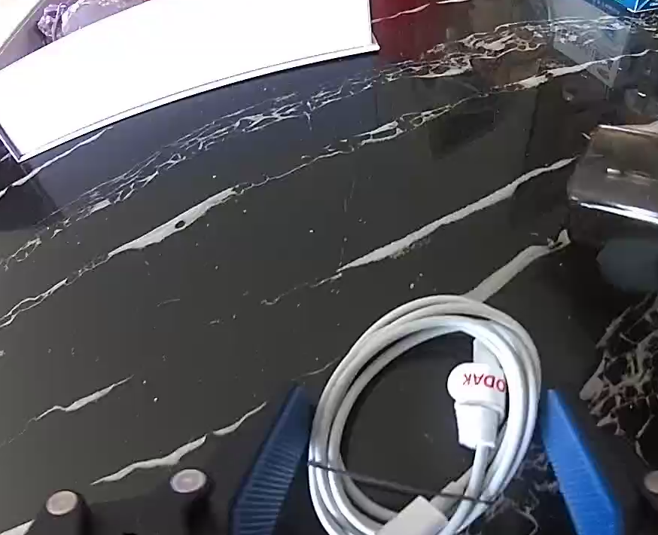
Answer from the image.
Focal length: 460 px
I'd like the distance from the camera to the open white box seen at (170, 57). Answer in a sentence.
Measured from the camera, the open white box seen at (170, 57) is 21.3 cm away.
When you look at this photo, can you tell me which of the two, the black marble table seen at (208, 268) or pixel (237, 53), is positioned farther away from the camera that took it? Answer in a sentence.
Of the black marble table seen at (208, 268) and pixel (237, 53), the one farther from the camera is pixel (237, 53).
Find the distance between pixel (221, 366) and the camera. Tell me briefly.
The camera sees pixel (221, 366) at a depth of 14.4 cm.
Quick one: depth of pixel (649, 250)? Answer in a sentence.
From the viewpoint of this photo, pixel (649, 250) is 10.8 cm away.
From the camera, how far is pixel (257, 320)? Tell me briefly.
Pixel (257, 320) has a depth from the camera of 15.1 cm.
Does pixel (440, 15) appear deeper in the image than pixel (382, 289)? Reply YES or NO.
YES
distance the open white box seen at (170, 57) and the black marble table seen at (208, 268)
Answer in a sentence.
A straight line from the open white box seen at (170, 57) to the black marble table seen at (208, 268) would be 12.3 cm long.
